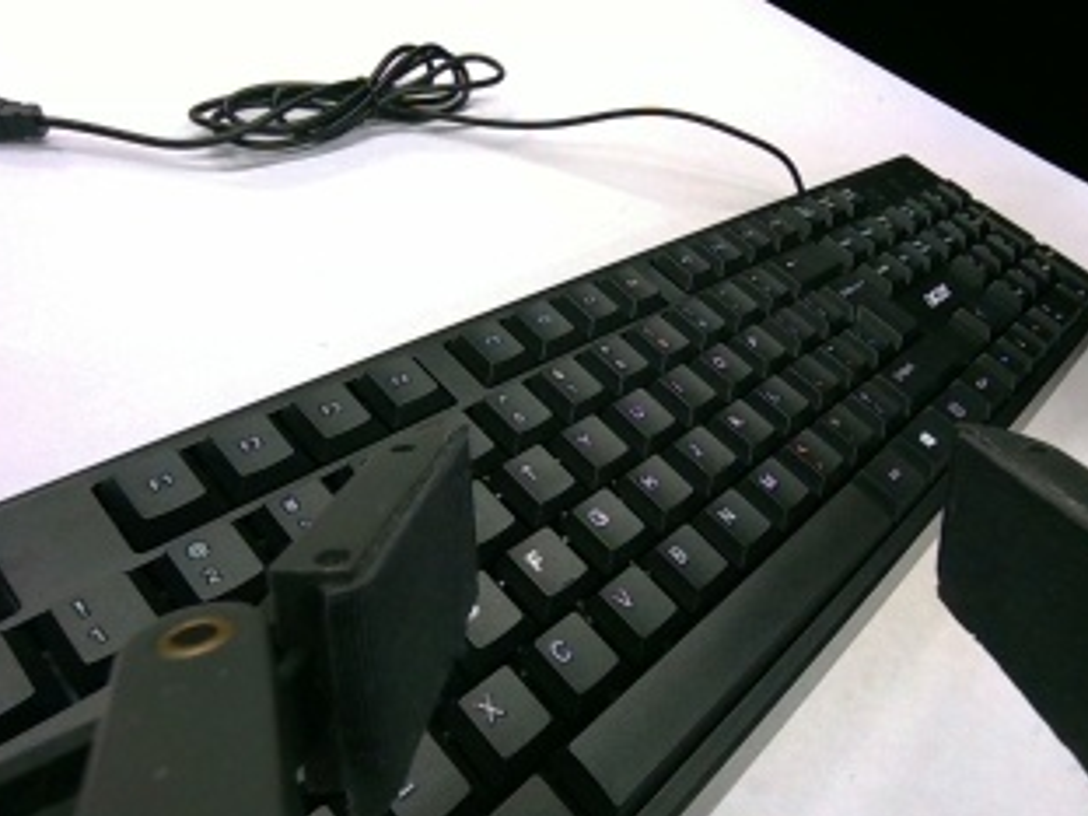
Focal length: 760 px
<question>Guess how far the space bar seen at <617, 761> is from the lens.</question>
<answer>14 cm</answer>
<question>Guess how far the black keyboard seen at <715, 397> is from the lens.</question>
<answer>22 cm</answer>
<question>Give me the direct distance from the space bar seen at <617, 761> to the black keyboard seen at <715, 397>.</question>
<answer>11 cm</answer>
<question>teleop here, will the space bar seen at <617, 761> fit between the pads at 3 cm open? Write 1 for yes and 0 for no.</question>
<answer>1</answer>
